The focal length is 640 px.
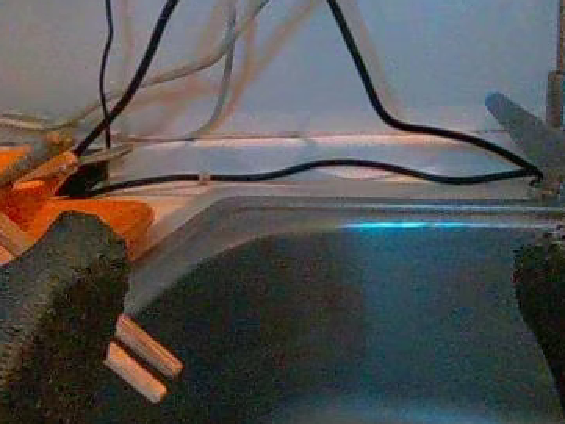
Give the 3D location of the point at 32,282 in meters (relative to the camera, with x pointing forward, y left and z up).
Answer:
(0.076, 0.030, -0.008)

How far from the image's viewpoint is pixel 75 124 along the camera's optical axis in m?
0.584

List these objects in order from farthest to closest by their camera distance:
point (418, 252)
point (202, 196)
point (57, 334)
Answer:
point (202, 196)
point (418, 252)
point (57, 334)

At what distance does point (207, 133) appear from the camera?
1.827ft

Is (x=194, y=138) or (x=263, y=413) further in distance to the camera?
(x=194, y=138)

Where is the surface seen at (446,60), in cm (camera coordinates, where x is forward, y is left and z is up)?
(45.9, -12.0, 11.1)

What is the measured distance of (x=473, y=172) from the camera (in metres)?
0.476

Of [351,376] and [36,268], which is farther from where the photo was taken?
[351,376]

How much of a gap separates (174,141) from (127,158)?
0.160 feet

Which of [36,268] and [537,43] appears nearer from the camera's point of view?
[36,268]

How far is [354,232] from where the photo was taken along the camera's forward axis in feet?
1.433

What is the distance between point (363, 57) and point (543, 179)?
15.9 centimetres

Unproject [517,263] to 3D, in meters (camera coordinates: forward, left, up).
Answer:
(0.104, -0.039, -0.008)

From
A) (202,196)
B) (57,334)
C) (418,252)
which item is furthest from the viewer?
(202,196)

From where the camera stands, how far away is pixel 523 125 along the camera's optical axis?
0.399 meters

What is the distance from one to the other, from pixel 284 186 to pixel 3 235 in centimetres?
36.1

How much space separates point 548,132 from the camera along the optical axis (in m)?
0.395

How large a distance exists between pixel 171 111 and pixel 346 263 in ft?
0.728

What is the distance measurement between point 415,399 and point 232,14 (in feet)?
1.046

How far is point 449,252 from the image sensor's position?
0.422m

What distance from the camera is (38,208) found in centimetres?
38.6

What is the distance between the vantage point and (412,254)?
1.410 ft

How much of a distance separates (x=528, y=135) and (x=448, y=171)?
0.088 meters
